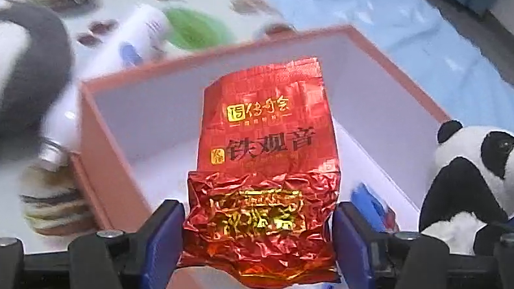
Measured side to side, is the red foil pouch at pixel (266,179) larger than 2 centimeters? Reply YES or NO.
YES.
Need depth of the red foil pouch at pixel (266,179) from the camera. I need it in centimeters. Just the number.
16.6
